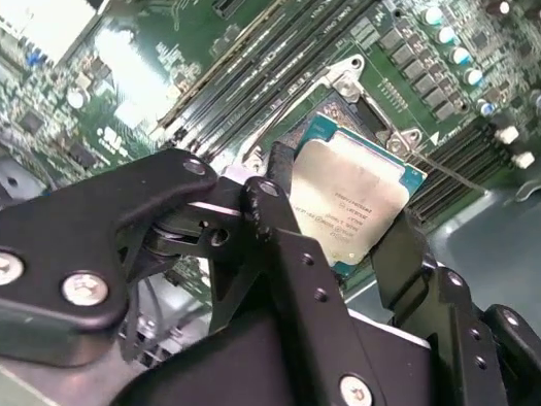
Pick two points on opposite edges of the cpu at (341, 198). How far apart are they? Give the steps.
True span ≈ 4.1 cm
Edge pixels: (293, 170), (389, 227)
Span in the image = √((389 − 293)² + (227 − 170)²) = 112 px
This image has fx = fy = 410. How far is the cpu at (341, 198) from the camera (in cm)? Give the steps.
Distance from the camera = focal length × true span ÷ span in the image = 410 × 4.1 ÷ 112 = 15.0 cm
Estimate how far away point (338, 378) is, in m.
0.062
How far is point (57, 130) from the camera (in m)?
0.240
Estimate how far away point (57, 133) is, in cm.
24.1
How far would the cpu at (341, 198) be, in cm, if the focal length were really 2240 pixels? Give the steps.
Distance from the camera = focal length × true span ÷ span in the image = 2240 × 4.1 ÷ 112 = 82.0 cm
